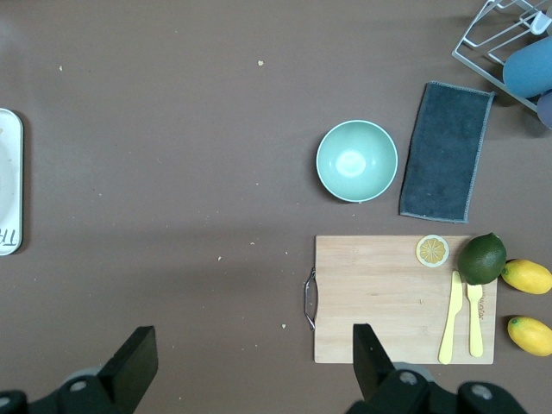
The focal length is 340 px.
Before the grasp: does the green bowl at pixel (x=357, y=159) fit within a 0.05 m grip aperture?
No.
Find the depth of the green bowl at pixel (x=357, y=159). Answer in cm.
58.5
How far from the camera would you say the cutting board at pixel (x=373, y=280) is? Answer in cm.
60.0
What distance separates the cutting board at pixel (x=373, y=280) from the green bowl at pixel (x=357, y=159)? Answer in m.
0.218
